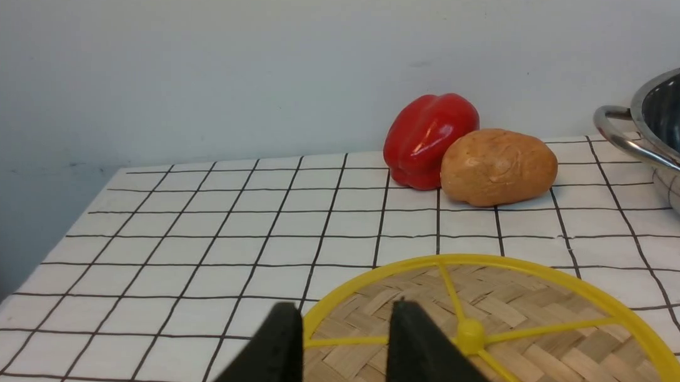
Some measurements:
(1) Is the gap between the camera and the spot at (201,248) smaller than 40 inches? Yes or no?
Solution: Yes.
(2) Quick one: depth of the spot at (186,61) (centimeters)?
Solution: 55.8 centimeters.
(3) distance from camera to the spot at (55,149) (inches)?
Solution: 24.4 inches.
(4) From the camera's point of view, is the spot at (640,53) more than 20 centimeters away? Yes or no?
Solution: Yes.
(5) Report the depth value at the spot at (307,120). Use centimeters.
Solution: 58.4 centimeters.
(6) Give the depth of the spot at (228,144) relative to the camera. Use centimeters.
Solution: 60.4 centimeters.
